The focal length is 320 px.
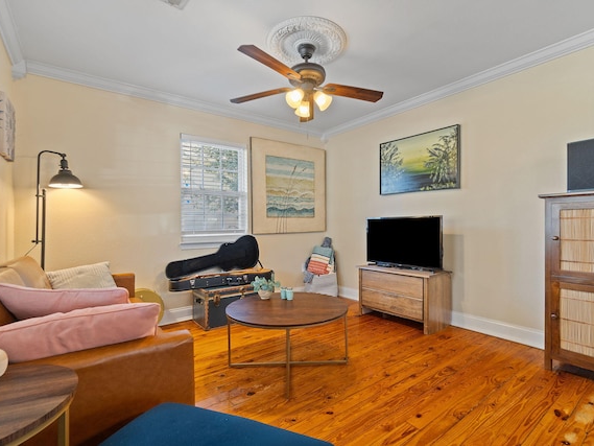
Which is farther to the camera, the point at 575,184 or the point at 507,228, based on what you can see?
the point at 507,228

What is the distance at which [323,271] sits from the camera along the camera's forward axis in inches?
177

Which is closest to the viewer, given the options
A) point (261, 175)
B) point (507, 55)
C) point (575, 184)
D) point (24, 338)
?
point (24, 338)

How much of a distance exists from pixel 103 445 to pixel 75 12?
2.61 metres

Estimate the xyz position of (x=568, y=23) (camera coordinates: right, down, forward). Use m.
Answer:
(1.96, -1.44, 2.27)

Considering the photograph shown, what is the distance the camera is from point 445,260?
11.2 feet

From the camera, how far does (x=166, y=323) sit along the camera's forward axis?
11.6ft

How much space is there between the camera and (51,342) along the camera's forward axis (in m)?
1.19

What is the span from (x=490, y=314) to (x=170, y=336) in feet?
9.83

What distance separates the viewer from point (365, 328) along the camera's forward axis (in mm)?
3298

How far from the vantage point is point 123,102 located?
333 centimetres

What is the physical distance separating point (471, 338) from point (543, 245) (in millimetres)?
1049

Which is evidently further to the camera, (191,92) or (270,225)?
(270,225)

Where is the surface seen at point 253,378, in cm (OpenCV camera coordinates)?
(-31, 111, 229)

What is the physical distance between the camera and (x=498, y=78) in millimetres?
2976

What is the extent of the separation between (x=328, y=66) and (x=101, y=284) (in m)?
2.72

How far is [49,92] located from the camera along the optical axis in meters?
2.98

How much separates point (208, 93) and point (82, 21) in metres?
1.31

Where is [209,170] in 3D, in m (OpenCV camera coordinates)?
(-1.06, -0.63, 3.90)

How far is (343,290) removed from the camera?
465 centimetres

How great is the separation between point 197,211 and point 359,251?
2.20 meters

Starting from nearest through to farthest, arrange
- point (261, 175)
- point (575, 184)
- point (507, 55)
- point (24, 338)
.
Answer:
1. point (24, 338)
2. point (575, 184)
3. point (507, 55)
4. point (261, 175)
